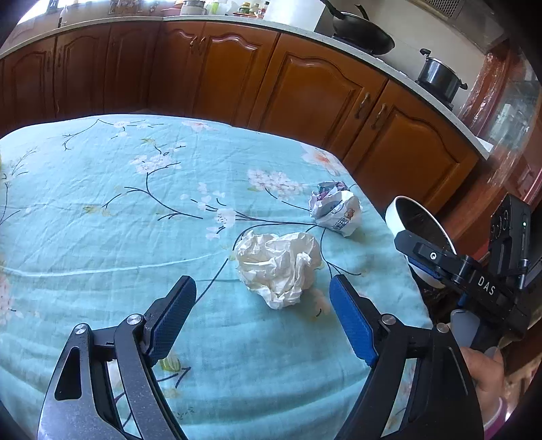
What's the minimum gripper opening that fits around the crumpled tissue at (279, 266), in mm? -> 54 millimeters
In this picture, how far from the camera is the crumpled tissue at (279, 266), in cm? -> 13.6 centimeters
